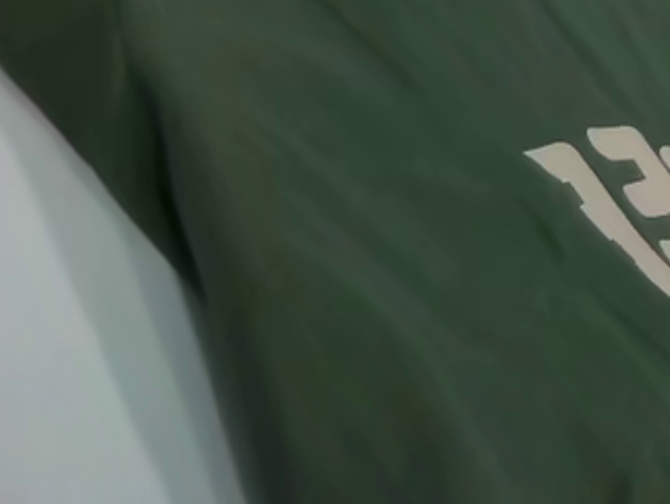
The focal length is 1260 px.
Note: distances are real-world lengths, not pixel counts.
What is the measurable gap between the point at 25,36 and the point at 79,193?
34 millimetres

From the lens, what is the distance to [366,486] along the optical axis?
212 millimetres

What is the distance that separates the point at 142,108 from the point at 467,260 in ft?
0.290

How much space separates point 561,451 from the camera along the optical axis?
0.267 meters

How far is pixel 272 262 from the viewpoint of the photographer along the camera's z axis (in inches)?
8.92

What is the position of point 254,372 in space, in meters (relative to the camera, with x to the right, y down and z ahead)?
(-0.014, 0.021, 0.218)

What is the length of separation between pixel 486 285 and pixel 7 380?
12.5 cm

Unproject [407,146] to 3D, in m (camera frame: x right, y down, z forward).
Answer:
(0.017, -0.025, 0.305)

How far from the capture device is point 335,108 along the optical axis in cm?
29.7

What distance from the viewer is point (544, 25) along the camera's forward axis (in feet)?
1.289

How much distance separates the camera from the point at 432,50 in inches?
13.47

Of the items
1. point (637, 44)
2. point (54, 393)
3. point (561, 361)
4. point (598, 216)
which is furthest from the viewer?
point (637, 44)

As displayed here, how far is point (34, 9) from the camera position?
24.5cm

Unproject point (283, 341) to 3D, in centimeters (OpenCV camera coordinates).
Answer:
(-0.9, 1.6, 21.9)

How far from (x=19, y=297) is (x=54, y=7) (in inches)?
2.58

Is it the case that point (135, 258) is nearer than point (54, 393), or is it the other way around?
point (54, 393)

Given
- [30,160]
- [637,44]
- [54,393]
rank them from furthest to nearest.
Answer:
[637,44], [30,160], [54,393]

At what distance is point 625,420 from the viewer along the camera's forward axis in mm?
288

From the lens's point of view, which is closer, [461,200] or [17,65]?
[17,65]

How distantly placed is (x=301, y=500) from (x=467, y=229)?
4.18 inches

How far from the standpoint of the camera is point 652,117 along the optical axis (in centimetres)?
40.1

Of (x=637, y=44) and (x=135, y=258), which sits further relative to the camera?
(x=637, y=44)

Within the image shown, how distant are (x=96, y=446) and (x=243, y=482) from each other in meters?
0.028
